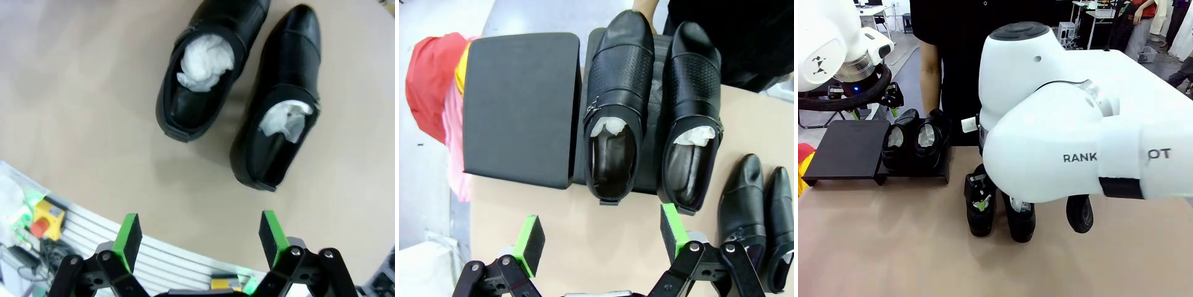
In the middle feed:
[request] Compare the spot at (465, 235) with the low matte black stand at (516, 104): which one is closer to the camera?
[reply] low matte black stand at (516, 104)
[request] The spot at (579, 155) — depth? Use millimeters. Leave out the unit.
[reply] 354
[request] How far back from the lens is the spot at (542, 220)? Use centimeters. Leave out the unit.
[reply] 42.7
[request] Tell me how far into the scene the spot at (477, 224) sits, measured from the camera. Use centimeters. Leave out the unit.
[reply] 44.0
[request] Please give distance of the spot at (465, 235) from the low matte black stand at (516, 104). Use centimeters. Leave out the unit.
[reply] 152.5
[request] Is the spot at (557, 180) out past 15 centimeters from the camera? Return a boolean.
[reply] True
